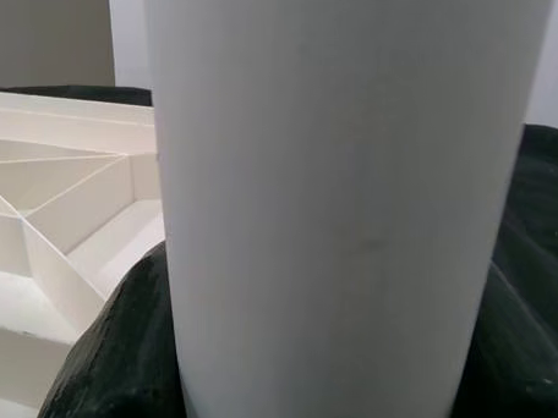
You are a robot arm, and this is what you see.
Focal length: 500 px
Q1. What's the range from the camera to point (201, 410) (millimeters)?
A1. Approx. 61 millimeters

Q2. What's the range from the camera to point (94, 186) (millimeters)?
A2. Approx. 330 millimeters

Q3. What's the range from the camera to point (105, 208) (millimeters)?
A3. Approx. 344 millimeters

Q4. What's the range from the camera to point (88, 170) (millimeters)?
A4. Approx. 349 millimeters

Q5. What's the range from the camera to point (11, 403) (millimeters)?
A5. Approx. 208 millimeters

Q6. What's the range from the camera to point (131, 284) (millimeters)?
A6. Approx. 69 millimeters

